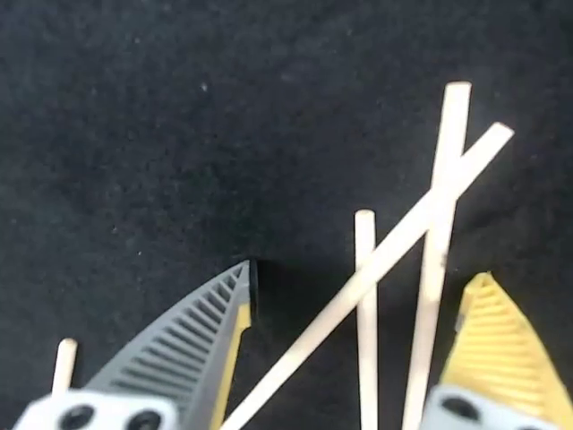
<question>What distance separates the surface at x=47, y=228 from the camera?
1. 255 mm
2. 133 mm</question>
<answer>2. 133 mm</answer>
<question>Depth estimate for the surface at x=31, y=41, please.
1. 54 mm
2. 28 mm
3. 200 mm
4. 104 mm</question>
<answer>4. 104 mm</answer>
<question>So how far away from us is the surface at x=539, y=257 in this picture?
1. 113 mm
2. 55 mm</question>
<answer>1. 113 mm</answer>
<question>distance from the surface at x=313, y=332 to the surface at x=47, y=228?
1. 473 mm
2. 277 mm
3. 94 mm
4. 162 mm</question>
<answer>3. 94 mm</answer>
<question>Has the surface at x=123, y=367 got more than 200 mm of space between it and the camera?
1. No
2. Yes</question>
<answer>1. No</answer>
<question>Does the surface at x=19, y=260 appear deeper in the image than the surface at x=427, y=49?
1. No
2. Yes</question>
<answer>2. Yes</answer>
<question>does the surface at x=313, y=332 sit further than 100 mm away from the lens
1. No
2. Yes</question>
<answer>2. Yes</answer>
